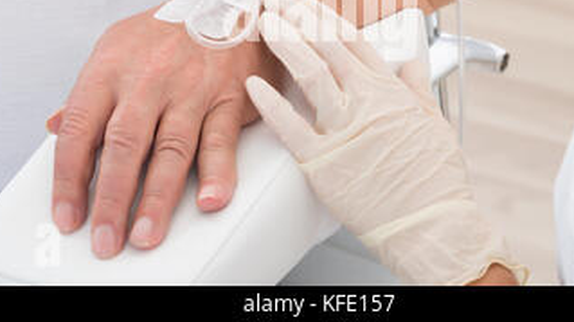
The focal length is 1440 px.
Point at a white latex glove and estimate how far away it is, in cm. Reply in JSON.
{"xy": [376, 150], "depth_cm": 95.2}
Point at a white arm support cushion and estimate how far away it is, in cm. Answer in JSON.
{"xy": [191, 238], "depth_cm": 89.1}
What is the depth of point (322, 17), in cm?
100.8
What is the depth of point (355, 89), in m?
0.97
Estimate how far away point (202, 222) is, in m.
0.90
